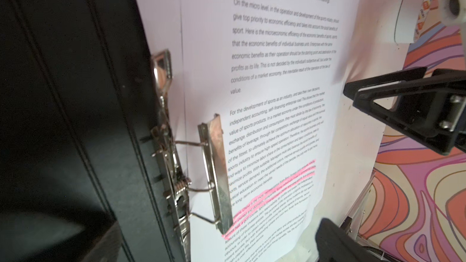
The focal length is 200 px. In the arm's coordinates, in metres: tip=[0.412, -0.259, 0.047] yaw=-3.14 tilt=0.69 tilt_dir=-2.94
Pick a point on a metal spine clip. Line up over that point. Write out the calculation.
Metal spine clip: pixel (176, 181)
Spot straight below the gripper: (180, 200)
Error right in the picture ≈ -0.002 m
Error up in the picture ≈ 0.014 m
Picture right, in the arm's axes = (cos(yaw), sin(yaw)) = (cos(-3.14), sin(-3.14)) = (-1.000, -0.002)
Picture up, in the arm's axes = (-sin(yaw), cos(yaw)) = (0.002, -1.000)
Move = error right × picture right + error up × picture up = -0.002 × (-1.000, -0.002) + 0.014 × (0.002, -1.000) = (0.002, -0.014) m
New position = tip + move = (0.412, -0.259) + (0.002, -0.014) = (0.414, -0.273) m
Distance to move = √(0.002² + (-0.014)²) = 0.014 m
Already lined up (within 0.02 m)? 0.014 < 0.02, so yes
